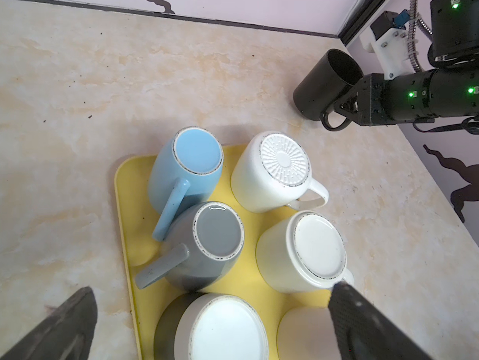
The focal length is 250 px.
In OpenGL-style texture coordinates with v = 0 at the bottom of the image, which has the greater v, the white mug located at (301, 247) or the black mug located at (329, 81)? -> the black mug
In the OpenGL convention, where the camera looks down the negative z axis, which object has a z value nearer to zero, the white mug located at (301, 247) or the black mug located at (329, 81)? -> the white mug
